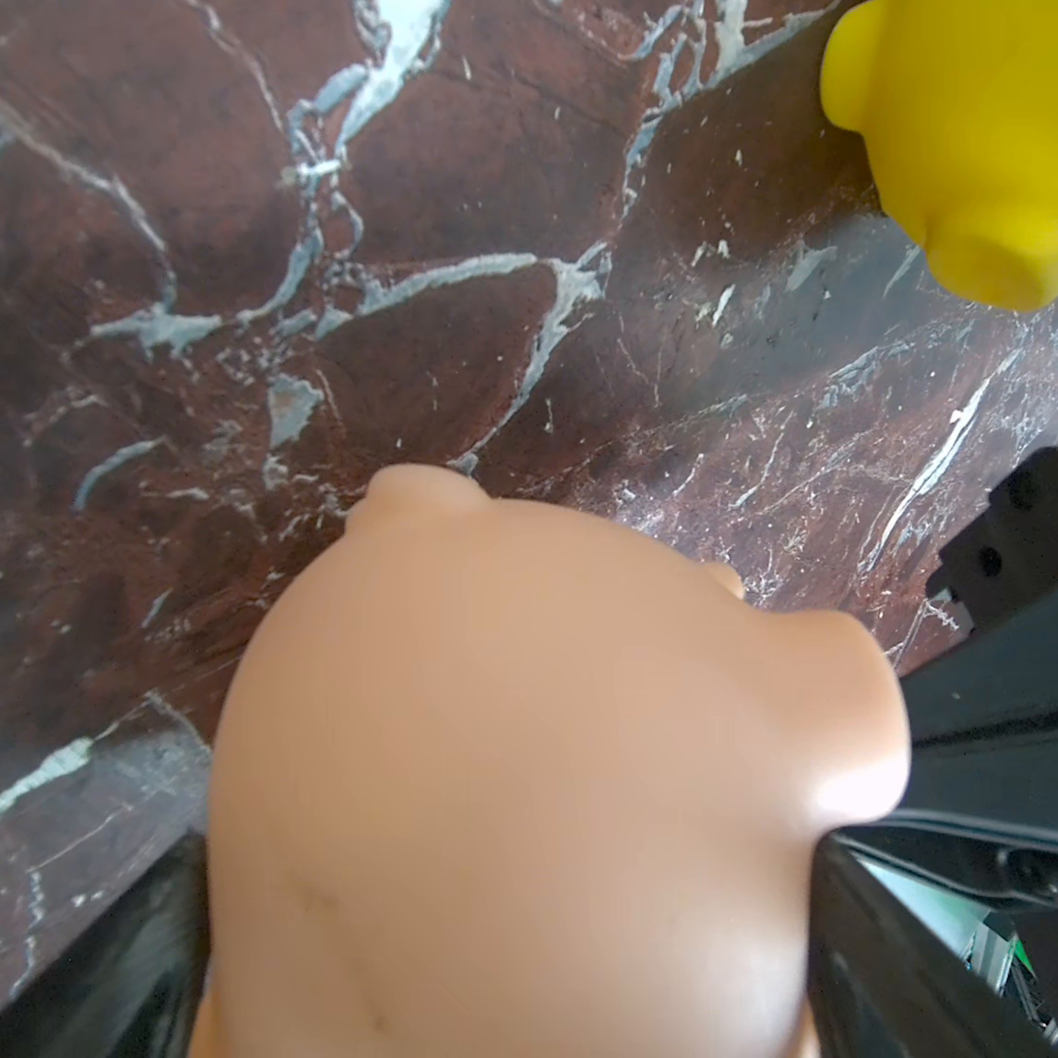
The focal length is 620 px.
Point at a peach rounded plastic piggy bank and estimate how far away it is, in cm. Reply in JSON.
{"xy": [540, 767], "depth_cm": 7.3}
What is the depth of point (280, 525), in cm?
13.1
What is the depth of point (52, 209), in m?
0.10
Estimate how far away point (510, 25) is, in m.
0.12
